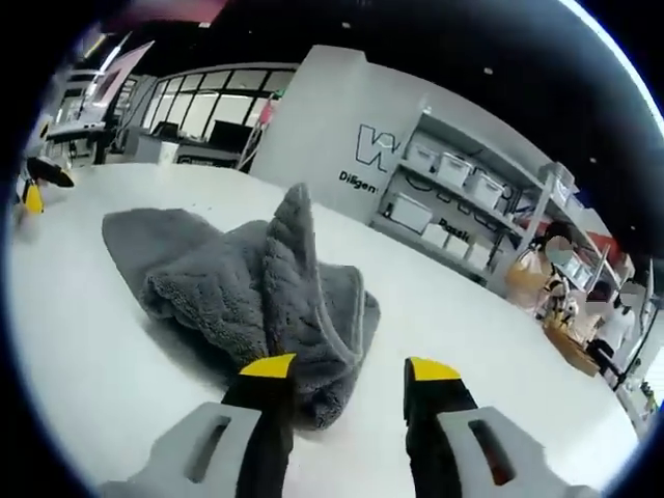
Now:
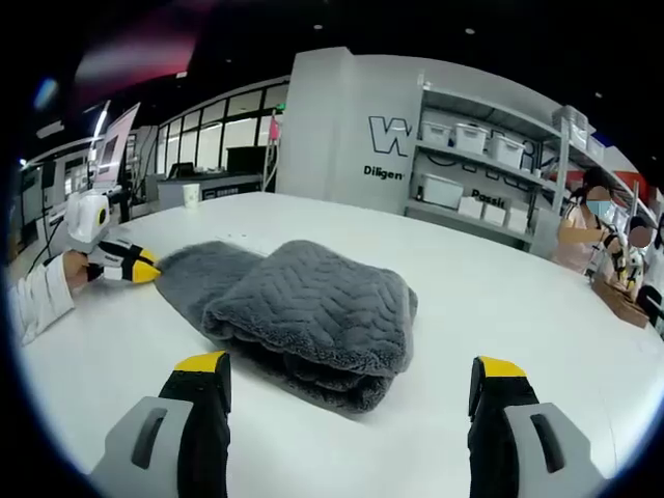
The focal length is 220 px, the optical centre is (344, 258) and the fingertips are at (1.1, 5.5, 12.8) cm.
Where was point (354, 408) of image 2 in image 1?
[307, 424]
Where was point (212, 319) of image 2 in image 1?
[152, 290]
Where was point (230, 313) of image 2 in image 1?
[174, 292]
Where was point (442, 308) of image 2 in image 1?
[401, 326]
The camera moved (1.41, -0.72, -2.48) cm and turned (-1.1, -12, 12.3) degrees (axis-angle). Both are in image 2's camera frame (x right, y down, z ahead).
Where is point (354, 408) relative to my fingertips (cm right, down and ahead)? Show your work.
Match in image 1: (307, 424)
Lens distortion: too large to triangulate
Depth ≈ 13.4 cm
Right of the camera ≈ 0.7 cm
Down from the camera ≈ 11.0 cm
Offset = (right, down, depth) - fingertips = (0.7, 11.0, 13.4) - (1.1, 5.5, 12.8) = (-0.4, 5.5, 0.6) cm
Would closing now pinch that exact spot? no
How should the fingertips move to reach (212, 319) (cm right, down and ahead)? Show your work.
Match in image 1: (152, 290)
Lens distortion: too large to triangulate
Depth ≈ 15.6 cm
Right of the camera ≈ -11.1 cm
Down from the camera ≈ 5.1 cm
Offset = (right, down, depth) - fingertips = (-11.1, 5.1, 15.6) - (1.1, 5.5, 12.8) = (-12.2, -0.4, 2.8) cm
Would closing now pinch that exact spot? no
